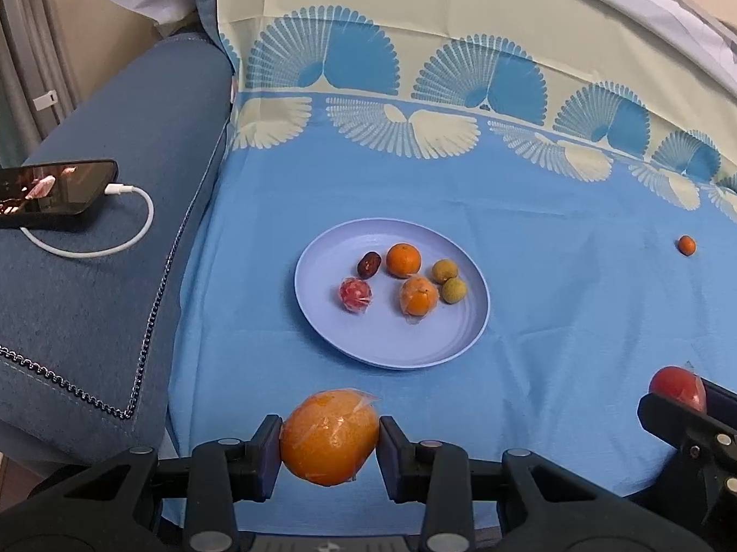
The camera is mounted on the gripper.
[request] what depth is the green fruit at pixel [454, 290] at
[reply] Approximately 41 centimetres
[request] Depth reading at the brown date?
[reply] Approximately 42 centimetres
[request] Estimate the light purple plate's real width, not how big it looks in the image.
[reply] Approximately 20 centimetres
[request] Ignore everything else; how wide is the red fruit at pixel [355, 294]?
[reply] Approximately 3 centimetres
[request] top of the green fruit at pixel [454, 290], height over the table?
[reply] Approximately 2 centimetres
